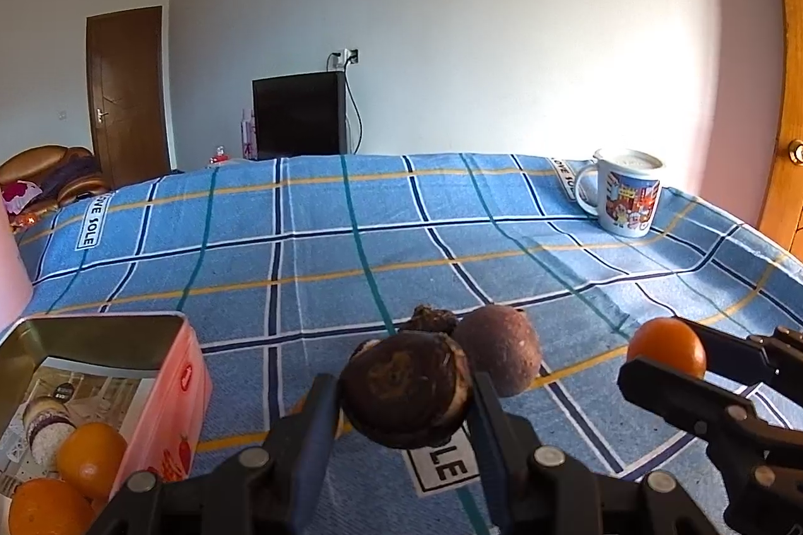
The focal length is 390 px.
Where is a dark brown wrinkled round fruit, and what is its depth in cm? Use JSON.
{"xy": [406, 388], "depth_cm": 10.5}
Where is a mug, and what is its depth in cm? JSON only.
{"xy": [627, 195], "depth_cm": 39.5}
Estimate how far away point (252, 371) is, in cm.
21.2
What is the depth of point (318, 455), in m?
0.09
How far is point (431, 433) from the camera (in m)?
0.10
